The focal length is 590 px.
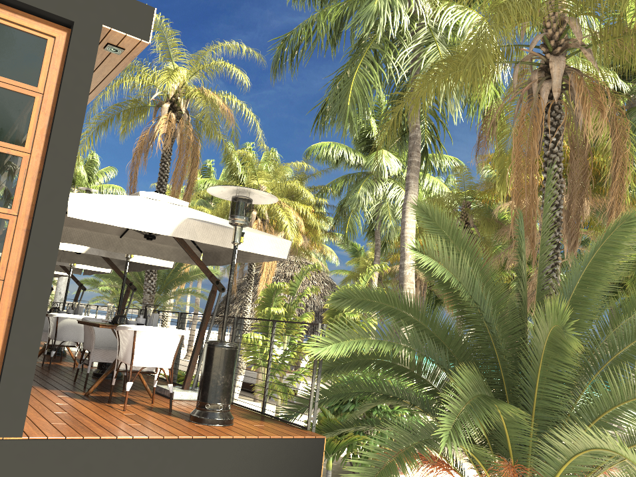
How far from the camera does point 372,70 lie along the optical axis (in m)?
13.8

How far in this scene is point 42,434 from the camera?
13.4ft

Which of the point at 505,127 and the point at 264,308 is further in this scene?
the point at 264,308

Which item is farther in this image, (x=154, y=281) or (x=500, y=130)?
(x=154, y=281)

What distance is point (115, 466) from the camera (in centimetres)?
428

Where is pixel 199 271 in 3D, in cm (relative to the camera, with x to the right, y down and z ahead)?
(-443, 121, 2204)

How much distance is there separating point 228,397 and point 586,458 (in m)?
3.27

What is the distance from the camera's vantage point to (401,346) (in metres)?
5.90

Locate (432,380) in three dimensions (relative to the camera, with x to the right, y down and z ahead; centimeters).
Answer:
(136, 168, 702)

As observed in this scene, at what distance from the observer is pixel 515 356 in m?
6.46

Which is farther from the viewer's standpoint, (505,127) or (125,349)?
(505,127)

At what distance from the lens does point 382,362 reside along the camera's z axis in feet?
24.2

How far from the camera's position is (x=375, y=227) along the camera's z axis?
104ft

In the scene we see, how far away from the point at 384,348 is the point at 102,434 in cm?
265

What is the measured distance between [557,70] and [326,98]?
8.11 metres

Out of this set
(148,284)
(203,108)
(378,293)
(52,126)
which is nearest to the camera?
(52,126)

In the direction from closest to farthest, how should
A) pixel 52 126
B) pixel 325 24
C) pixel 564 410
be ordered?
pixel 52 126 → pixel 564 410 → pixel 325 24

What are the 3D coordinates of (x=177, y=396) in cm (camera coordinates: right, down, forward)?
(-157, 177, 663)

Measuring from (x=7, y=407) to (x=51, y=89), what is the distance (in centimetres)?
222

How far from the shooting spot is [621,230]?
519 cm

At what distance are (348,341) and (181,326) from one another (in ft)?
11.9

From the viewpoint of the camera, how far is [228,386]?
5.36 metres

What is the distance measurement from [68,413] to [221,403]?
50.5 inches
